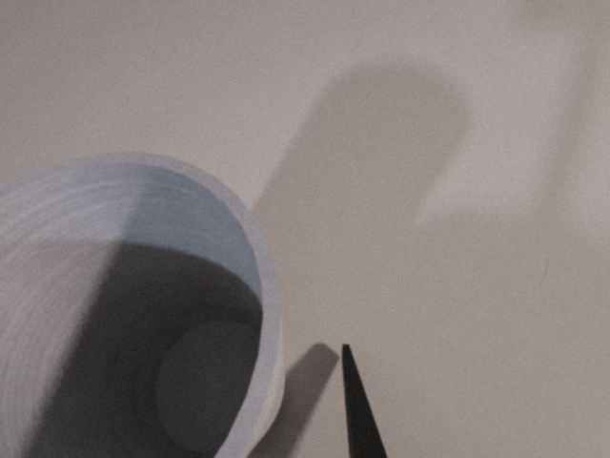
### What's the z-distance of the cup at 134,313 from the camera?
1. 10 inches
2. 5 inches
2

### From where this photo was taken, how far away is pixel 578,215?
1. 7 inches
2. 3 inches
1

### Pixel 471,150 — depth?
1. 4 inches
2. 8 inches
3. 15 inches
2

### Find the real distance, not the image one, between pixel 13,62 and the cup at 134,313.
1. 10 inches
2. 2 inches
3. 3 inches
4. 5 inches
1

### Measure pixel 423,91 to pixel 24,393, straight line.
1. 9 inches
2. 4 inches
1

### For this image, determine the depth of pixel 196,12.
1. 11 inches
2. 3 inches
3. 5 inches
1

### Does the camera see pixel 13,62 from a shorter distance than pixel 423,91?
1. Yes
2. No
2

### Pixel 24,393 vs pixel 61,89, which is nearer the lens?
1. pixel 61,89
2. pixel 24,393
2

